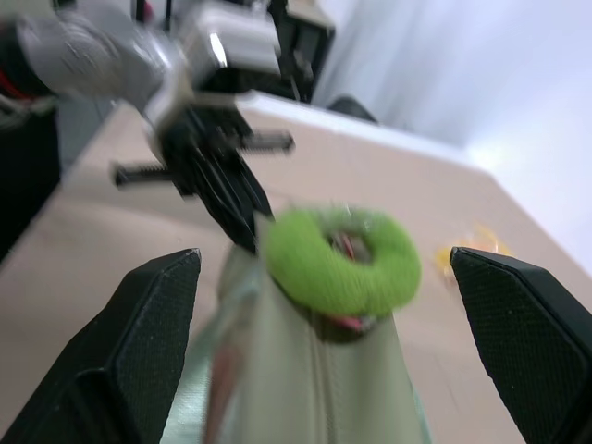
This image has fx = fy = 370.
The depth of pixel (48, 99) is 284mm.
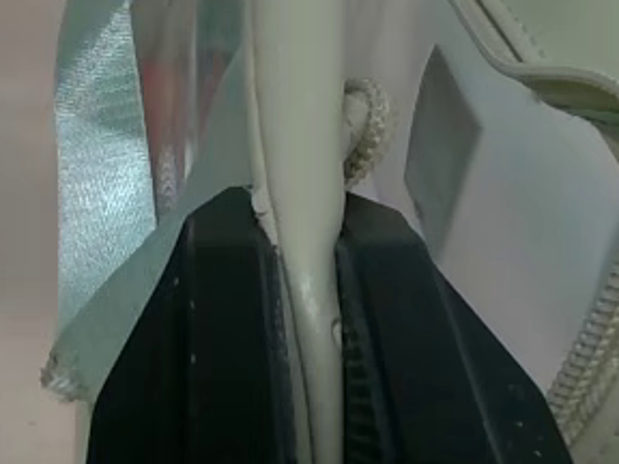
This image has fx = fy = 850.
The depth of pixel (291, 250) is 78mm.
